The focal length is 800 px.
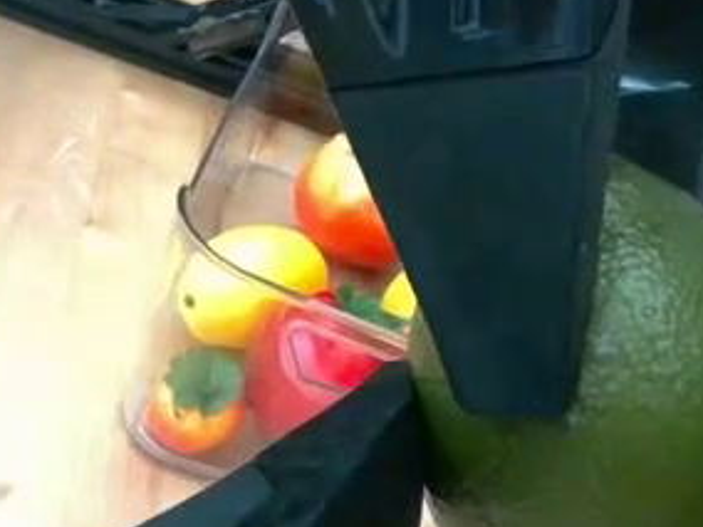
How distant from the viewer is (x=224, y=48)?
0.525 metres

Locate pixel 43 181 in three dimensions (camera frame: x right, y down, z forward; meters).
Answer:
(-0.139, -0.038, 0.412)

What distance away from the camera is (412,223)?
8.2 centimetres

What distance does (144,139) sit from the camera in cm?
47.1

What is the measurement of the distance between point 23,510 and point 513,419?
24.4cm

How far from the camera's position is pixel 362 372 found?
0.299 m

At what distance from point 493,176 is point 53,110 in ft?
1.377

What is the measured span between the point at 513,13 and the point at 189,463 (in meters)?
0.275

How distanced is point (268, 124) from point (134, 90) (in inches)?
3.23

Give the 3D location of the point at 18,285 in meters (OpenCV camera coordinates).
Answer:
(-0.131, 0.009, 0.359)

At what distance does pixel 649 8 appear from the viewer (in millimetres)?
142

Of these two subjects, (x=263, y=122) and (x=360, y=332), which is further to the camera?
(x=263, y=122)

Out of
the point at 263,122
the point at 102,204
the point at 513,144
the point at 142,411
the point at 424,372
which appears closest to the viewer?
the point at 513,144

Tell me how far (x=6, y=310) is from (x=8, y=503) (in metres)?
0.087

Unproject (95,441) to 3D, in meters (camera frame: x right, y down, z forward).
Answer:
(-0.090, 0.065, 0.318)

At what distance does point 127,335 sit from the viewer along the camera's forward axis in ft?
1.190

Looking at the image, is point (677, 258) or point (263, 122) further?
point (263, 122)

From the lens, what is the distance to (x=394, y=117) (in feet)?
0.256

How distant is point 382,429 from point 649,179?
0.044 metres

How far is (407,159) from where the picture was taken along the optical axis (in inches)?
3.12

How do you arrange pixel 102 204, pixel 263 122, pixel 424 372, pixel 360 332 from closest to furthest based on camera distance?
pixel 424 372 → pixel 360 332 → pixel 102 204 → pixel 263 122

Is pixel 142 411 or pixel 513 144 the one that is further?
pixel 142 411

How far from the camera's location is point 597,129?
7.4 cm
